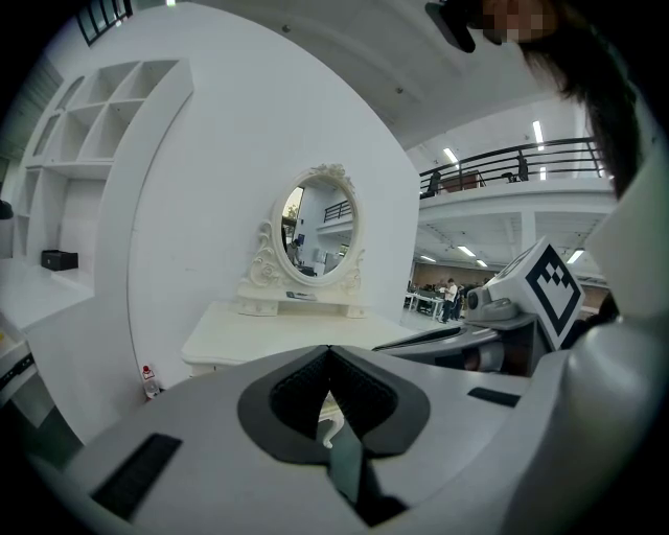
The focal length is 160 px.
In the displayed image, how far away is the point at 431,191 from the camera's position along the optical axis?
3.30 metres

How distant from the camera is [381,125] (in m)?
1.04

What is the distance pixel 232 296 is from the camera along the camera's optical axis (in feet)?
2.34

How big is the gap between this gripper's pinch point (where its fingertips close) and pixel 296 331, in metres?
0.53

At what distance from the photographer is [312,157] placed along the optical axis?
2.675 feet

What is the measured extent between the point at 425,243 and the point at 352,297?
5249 mm

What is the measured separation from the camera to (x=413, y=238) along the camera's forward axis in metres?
1.31

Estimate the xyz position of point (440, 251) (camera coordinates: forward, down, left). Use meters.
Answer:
(5.147, -0.608, -3.973)

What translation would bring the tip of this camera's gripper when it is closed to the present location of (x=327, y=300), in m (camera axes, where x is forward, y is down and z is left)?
(0.695, 0.117, 0.036)

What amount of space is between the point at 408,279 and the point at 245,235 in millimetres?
1286

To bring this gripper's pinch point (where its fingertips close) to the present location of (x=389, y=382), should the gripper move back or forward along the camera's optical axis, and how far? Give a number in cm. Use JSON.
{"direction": "back", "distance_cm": 5.7}

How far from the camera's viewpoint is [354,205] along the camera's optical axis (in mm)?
930

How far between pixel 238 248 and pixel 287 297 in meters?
0.35

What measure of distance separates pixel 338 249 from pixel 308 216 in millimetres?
262

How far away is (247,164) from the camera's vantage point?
0.67 m

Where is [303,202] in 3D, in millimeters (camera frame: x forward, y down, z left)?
(824, -363, 162)

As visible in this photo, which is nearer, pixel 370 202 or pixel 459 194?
pixel 370 202

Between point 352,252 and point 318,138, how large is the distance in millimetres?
755

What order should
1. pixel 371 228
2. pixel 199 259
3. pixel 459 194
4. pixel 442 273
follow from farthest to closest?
pixel 442 273 → pixel 459 194 → pixel 371 228 → pixel 199 259

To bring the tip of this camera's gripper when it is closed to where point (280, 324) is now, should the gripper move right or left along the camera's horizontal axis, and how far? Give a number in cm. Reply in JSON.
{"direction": "left", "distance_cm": 22.2}

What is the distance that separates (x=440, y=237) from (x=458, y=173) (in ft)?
6.79

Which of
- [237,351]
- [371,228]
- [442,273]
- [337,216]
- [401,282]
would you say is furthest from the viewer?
[442,273]

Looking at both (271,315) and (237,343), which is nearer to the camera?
(237,343)

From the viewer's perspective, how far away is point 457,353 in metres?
0.09

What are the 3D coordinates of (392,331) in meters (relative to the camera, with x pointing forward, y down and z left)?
(0.762, 0.336, -0.311)

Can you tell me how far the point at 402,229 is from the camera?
121.7 cm

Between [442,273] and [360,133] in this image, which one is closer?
[360,133]
